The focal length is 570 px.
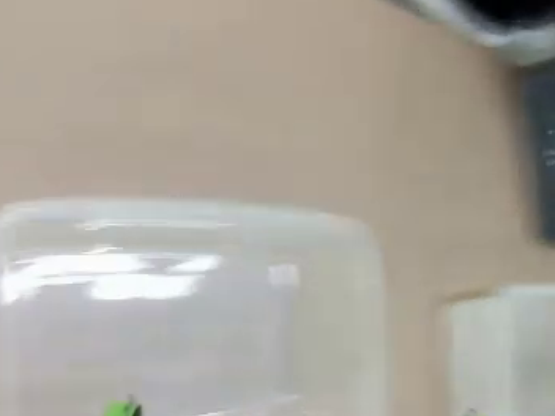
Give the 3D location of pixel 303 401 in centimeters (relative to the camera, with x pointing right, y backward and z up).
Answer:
(2.8, -57.0, -20.0)

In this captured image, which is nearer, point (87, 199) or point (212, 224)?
point (87, 199)

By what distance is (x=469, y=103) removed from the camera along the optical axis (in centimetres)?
81.7

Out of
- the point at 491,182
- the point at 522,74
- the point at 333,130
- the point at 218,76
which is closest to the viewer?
the point at 218,76

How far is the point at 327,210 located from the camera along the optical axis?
63.2cm

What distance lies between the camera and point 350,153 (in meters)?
0.664

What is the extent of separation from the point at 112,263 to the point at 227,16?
29.6 centimetres

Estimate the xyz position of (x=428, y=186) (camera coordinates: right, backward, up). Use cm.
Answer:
(19.6, -72.9, 3.0)

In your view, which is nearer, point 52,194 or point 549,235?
point 52,194

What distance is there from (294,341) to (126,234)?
205 mm

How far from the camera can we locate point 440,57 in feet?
2.630

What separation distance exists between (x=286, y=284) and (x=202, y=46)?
10.33 inches

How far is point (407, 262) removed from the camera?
0.685 m

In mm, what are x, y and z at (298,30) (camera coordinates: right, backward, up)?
(25, -656, 210)

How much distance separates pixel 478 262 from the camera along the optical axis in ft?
2.505

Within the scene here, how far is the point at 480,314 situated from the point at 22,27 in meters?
0.610

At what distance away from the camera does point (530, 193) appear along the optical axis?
34.17 inches

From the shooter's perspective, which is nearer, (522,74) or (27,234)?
(27,234)

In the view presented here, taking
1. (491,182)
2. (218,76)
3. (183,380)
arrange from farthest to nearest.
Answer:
(491,182), (218,76), (183,380)

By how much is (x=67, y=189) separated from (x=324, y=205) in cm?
28.0

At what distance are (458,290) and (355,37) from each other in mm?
356

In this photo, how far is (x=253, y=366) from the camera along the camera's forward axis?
21.47 inches

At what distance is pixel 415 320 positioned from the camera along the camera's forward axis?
675 mm
